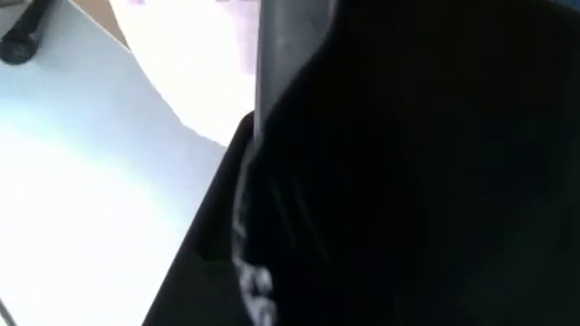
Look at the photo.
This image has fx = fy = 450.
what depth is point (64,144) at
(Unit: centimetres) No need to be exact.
159 centimetres
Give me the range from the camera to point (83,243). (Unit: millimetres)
1510 millimetres
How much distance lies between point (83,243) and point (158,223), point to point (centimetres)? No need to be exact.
33 centimetres
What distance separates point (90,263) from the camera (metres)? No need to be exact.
1.49 metres
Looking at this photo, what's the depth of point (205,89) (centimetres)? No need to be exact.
30 centimetres
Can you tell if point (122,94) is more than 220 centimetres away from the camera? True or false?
False
